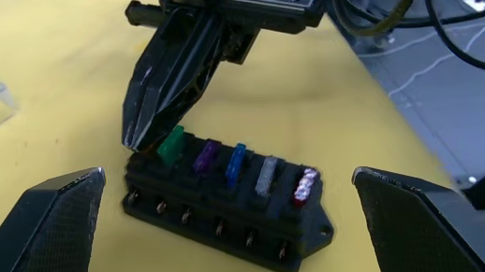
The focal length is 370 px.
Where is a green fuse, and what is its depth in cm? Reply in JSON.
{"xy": [171, 145], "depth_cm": 16.7}
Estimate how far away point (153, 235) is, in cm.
18.2
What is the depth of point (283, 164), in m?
0.166
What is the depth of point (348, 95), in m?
0.247
